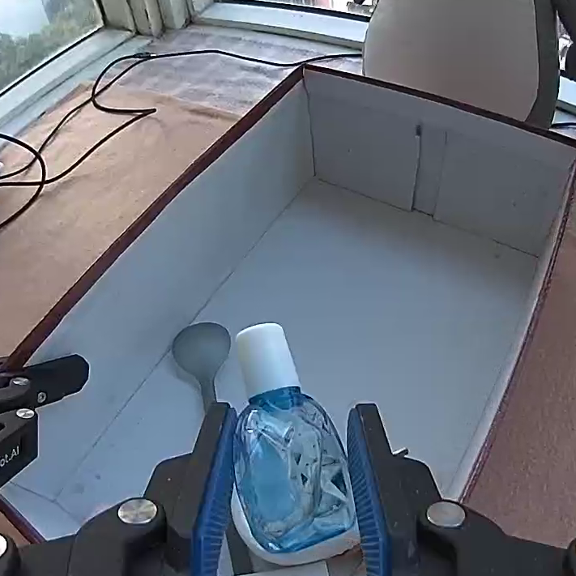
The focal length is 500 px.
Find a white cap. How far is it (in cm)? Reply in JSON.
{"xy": [268, 368], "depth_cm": 12.4}
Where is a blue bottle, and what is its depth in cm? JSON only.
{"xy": [290, 459], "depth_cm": 11.4}
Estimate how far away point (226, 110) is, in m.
0.464
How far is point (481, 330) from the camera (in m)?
0.294
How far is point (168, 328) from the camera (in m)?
0.295
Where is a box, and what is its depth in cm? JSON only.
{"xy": [385, 221], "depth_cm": 35.4}
